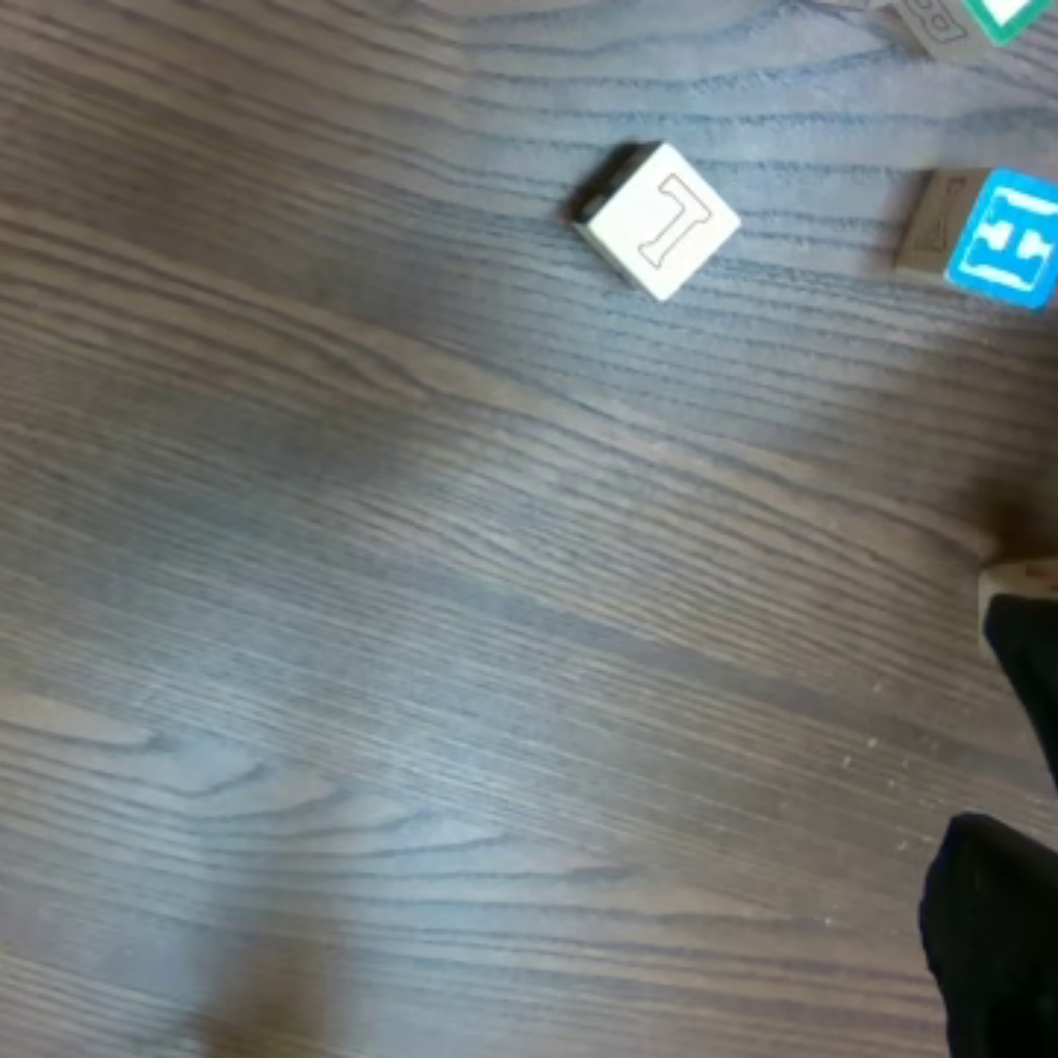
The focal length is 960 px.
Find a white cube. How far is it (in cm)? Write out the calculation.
Position in the image: (659, 221)
Opposite edges: (614, 176), (702, 264)
Span in pixels = √((702 − 614)² + (264 − 176)²) = 124 px
Real span ≈ 3.3 cm
Distance = focal length × real span / span in pixels = 960 × 3.3 / 124 = 25.5 cm
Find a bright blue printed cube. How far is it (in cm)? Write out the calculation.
Position in the image: (997, 221)
Opposite edges: (979, 291), (1012, 172)
Span in pixels = √((1012 − 979)² + (291 − 172)²) = 123 px
Real span ≈ 3.1 cm
Distance = focal length × real span / span in pixels = 960 × 3.1 / 123 = 24.2 cm
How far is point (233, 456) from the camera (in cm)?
30.8
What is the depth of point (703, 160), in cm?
27.6
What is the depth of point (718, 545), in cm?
31.7
